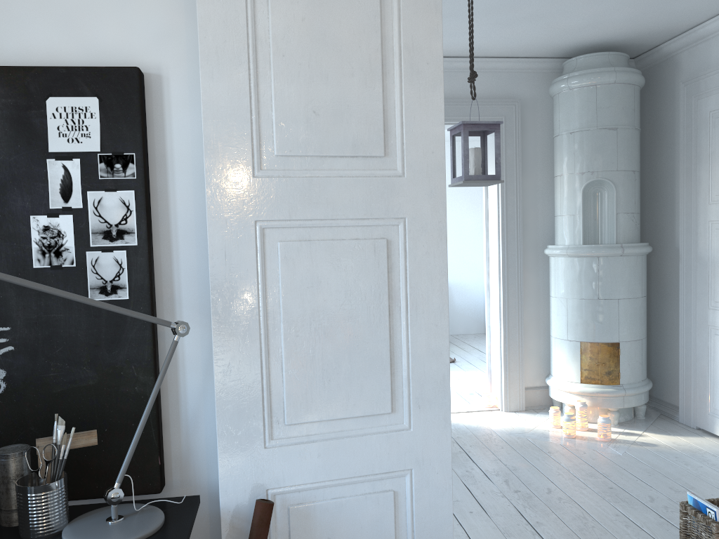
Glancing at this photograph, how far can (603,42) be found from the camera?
14.9ft

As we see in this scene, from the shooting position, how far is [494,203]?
505 centimetres

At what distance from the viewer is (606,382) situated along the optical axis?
456cm

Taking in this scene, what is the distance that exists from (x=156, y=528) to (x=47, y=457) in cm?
33

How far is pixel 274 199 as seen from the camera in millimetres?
1631

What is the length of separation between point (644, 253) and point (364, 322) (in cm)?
353

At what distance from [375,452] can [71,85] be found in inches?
50.5

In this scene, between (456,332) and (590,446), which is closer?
(590,446)

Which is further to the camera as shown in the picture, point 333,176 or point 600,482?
point 600,482

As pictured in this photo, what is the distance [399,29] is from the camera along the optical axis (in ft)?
5.60

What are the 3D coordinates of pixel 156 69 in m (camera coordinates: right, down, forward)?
(-0.56, -0.58, 1.72)

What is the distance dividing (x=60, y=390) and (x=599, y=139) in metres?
4.02

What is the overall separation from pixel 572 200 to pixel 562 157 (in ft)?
1.12

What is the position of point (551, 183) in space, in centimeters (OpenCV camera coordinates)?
(156, -79, 505)

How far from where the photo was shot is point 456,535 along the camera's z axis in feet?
9.83

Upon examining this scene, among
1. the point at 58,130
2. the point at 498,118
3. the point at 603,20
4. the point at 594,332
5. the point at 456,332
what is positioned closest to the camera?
the point at 58,130

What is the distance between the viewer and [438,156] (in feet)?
5.76

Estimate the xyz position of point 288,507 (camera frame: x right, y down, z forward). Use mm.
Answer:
(-194, 618, 1695)

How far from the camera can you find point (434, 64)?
5.71 ft

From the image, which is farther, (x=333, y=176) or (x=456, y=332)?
(x=456, y=332)

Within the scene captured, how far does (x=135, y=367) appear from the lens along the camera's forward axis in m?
1.70

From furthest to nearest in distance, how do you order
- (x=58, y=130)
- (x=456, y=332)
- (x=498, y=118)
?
(x=456, y=332)
(x=498, y=118)
(x=58, y=130)

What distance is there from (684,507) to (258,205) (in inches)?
89.0
